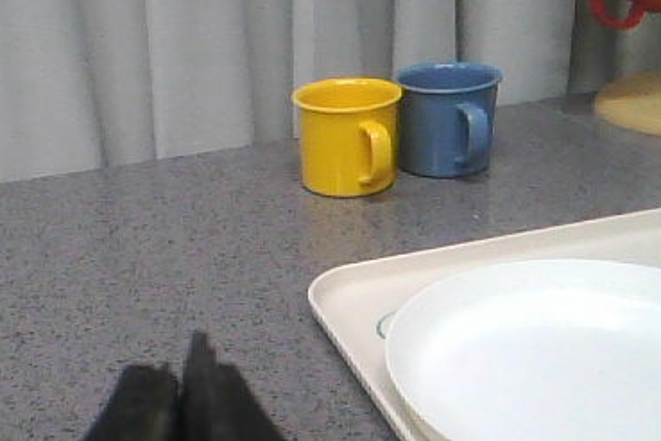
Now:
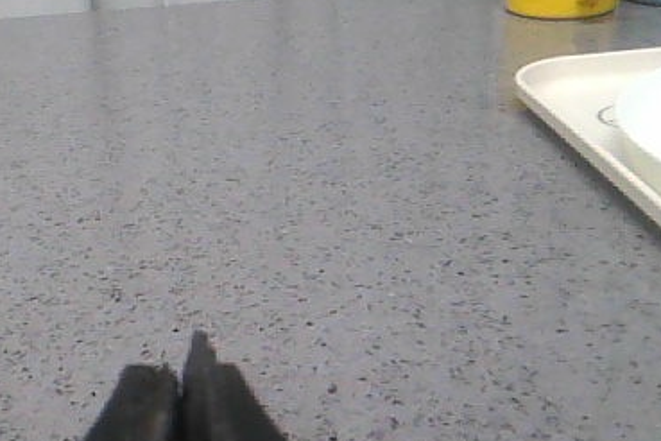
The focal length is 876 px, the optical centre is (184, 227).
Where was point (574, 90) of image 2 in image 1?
[357, 296]
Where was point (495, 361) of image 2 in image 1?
out of view
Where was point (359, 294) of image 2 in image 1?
out of view
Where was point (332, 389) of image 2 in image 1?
out of view
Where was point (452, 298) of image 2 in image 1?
out of view
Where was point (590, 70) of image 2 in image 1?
[370, 274]
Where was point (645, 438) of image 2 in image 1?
out of view
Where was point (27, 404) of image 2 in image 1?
out of view
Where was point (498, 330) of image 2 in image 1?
out of view
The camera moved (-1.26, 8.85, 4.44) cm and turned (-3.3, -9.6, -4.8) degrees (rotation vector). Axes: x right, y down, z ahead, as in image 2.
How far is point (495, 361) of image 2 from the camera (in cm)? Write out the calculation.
Match in image 1: out of view, so can't triangulate
Estimated depth ≈ 24.5 cm
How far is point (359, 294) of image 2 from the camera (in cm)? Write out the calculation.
Match in image 1: out of view, so can't triangulate
Estimated depth ≈ 28.1 cm
